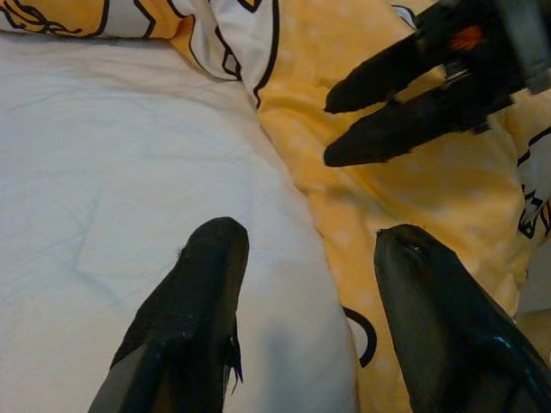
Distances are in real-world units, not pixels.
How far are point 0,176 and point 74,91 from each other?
4.63 inches

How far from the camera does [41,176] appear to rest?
31.2 centimetres

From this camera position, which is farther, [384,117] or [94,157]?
[94,157]

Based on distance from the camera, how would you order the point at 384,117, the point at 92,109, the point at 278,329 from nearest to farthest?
1. the point at 384,117
2. the point at 278,329
3. the point at 92,109

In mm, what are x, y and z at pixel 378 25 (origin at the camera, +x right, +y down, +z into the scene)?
(78, -136, 277)

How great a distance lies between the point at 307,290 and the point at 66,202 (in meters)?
0.203

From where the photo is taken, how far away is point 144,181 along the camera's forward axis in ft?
1.000

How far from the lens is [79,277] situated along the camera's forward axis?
0.839 ft

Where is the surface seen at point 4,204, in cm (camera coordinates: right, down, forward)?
(-21.7, -0.2, 29.5)

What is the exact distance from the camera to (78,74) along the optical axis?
398 millimetres

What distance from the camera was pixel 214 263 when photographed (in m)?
0.075

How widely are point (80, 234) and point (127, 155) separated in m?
0.082

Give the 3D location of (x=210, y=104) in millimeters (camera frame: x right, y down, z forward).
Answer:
(-63, -100, 363)

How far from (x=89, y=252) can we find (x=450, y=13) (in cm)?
27.2

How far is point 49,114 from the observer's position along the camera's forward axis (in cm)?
35.9

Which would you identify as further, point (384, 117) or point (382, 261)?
point (384, 117)

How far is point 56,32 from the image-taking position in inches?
16.95

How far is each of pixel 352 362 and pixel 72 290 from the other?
7.77 inches

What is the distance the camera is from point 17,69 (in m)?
0.408

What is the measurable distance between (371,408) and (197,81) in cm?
33.6

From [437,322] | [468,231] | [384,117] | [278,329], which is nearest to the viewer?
[437,322]

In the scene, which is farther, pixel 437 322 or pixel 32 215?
pixel 32 215

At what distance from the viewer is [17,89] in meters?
0.386
